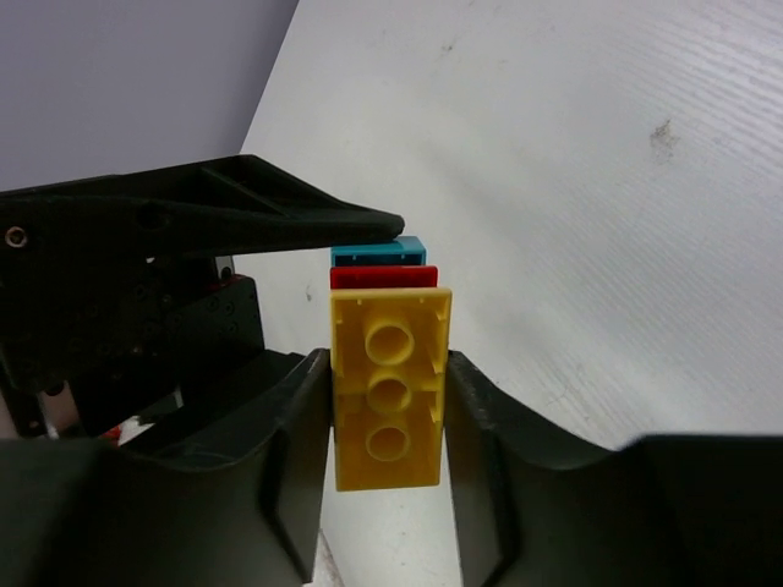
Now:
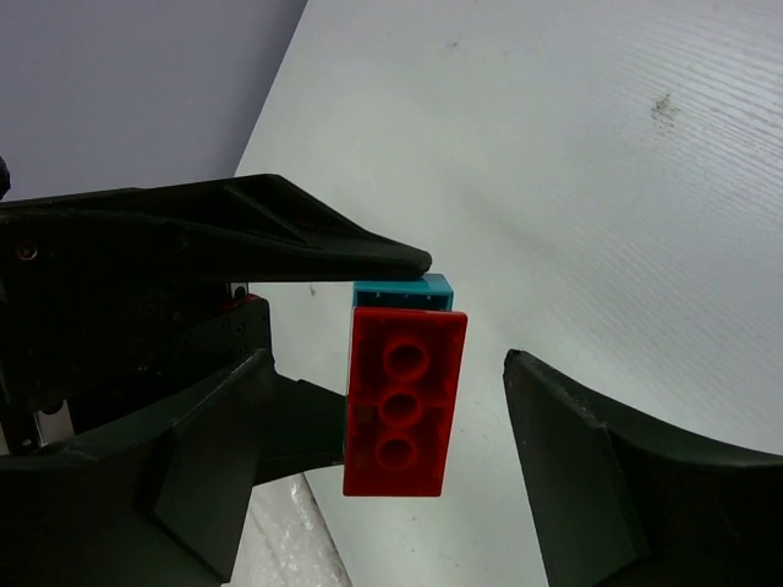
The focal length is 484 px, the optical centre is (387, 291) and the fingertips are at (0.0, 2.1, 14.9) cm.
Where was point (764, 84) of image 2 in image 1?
[769, 118]
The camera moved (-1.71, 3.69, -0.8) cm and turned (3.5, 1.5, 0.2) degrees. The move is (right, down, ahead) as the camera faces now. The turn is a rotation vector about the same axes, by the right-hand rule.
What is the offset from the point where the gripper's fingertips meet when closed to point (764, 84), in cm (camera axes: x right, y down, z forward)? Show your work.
Same point in image 1: (769, 118)
Lens distortion: small
Without the rotation = (769, 118) rotated by (-3.5, -1.5, -0.2) degrees = (741, 152)
Disparity in y = 152 - 84 = 68 px
Pixels from centre = 152 - 291 = -139 px
Depth = (focal length × move down - pixels from centre × move ahead) / disparity = (484 × 3.69 - (-139) × (-0.8)) / 68 = (1785.96 - 111.2) / 68 = 1674.76 / 68 = 24.6 cm
Right of the camera ≈ 19.4 cm
Down from the camera ≈ -10.7 cm
Offset = (right, down, depth) - fingertips = (19.4, -10.7, 24.6) - (0.0, 2.1, 14.9) = (19.4, -12.8, 9.7) cm
If I closed now, would that point be between the fingertips? no
